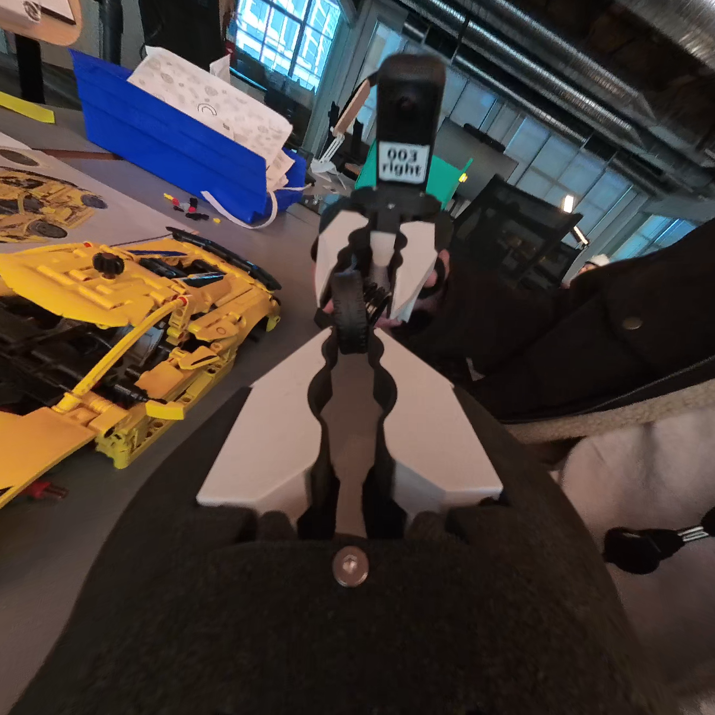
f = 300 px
Can you tell how far the surface at (659, 471) is from the camera?
[a] 25.4 cm
[b] 13.7 cm
Answer: a
For this image, determine the depth of the surface at (354, 468).
[a] 22.4 cm
[b] 15.3 cm
Answer: a
what is distance of the surface at (109, 518) to the camera
[a] 14.3 cm
[b] 7.6 cm
Answer: a
Compared with the dark sleeve @ (561, 329), is the surface at (209, 100) closer to the camera?
[a] Yes
[b] No
Answer: b
Depth to the surface at (654, 119), please.
[a] 398.4 cm
[b] 697.1 cm
Answer: a
